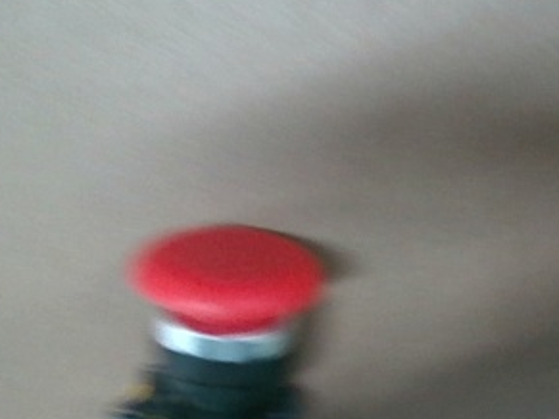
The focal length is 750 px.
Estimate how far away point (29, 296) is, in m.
0.182
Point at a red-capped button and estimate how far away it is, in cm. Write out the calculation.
Position in the image: (218, 402)
Edges: (135, 392), (300, 416)
Size in pixels = √((300 - 135)² + (416 - 392)²) = 167 px
True size ≈ 3.8 cm
Depth = focal length · true size / size in pixels = 750 · 3.8 / 167 = 17.1 cm
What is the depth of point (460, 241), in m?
0.172
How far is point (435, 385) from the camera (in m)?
0.184
